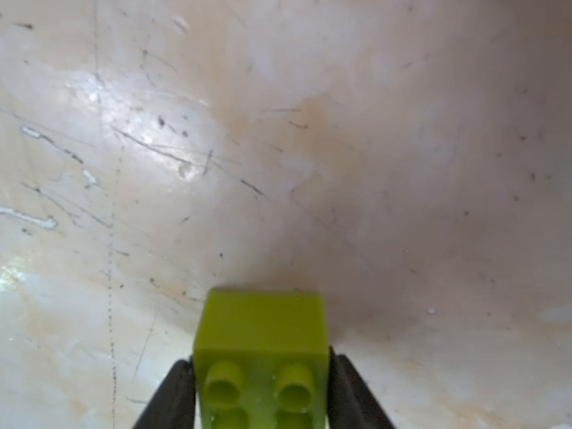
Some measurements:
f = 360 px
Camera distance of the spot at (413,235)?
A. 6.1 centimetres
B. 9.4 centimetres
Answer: B.
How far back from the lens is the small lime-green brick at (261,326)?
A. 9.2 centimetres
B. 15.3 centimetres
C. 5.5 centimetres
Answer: A.
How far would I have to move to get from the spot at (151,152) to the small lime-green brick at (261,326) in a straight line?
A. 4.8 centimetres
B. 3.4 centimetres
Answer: A.
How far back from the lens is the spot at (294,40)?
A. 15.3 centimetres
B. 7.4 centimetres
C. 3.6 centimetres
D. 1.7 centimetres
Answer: B.
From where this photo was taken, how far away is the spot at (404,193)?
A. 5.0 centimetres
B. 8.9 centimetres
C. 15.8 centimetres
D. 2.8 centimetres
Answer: B.
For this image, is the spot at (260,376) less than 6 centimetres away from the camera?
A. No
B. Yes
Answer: A.
